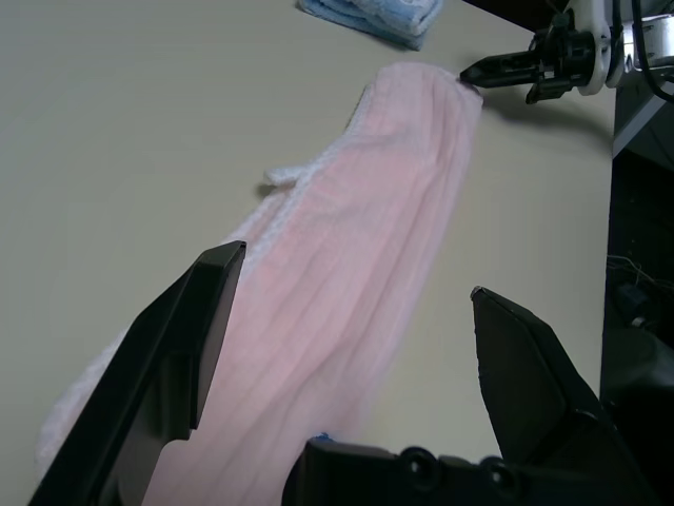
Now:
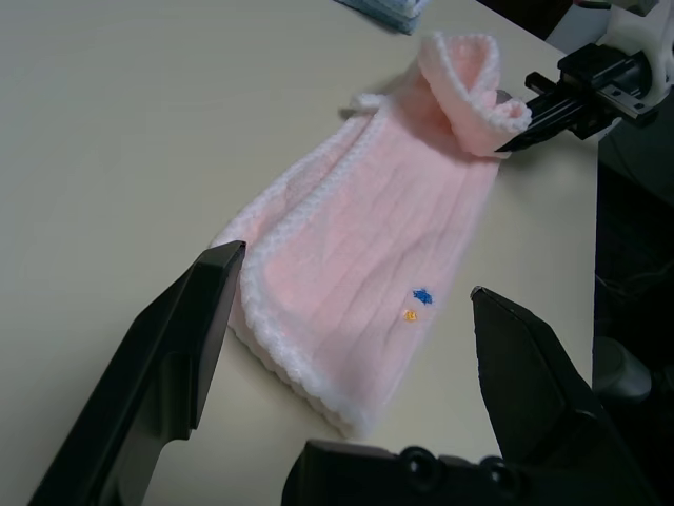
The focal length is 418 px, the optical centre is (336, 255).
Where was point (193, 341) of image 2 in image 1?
on the gripper
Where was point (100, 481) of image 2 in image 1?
on the gripper
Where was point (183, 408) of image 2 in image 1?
on the gripper
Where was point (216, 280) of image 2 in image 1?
on the gripper
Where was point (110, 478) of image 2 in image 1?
on the gripper
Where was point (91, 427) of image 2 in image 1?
on the gripper
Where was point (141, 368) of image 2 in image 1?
on the gripper
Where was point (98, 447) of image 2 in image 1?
on the gripper
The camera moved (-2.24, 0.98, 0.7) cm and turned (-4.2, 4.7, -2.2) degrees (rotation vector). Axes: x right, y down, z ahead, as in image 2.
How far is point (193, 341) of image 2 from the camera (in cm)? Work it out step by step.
Same point in image 1: it moves with the camera, so can't triangulate
Depth by eye: about 7.7 cm
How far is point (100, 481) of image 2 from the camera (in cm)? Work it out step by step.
Same point in image 1: it moves with the camera, so can't triangulate
Depth by eye: about 5.4 cm
